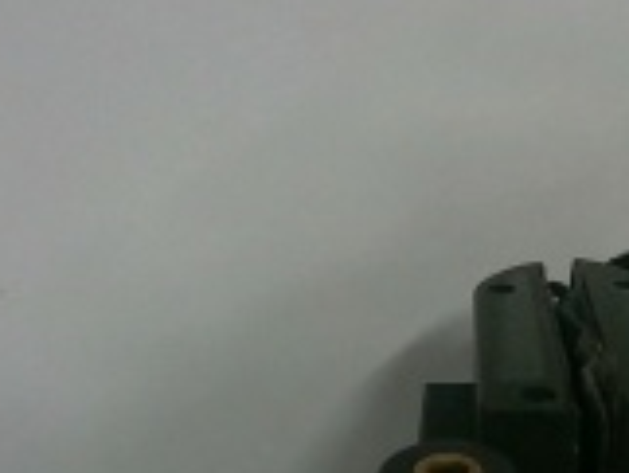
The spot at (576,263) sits 9.8 cm from the camera.
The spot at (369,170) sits 13.6 cm from the camera.
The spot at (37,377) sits 12.3 cm from the camera.
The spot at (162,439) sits 11.6 cm from the camera.
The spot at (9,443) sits 11.8 cm from the camera.
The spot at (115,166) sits 14.2 cm from the camera.
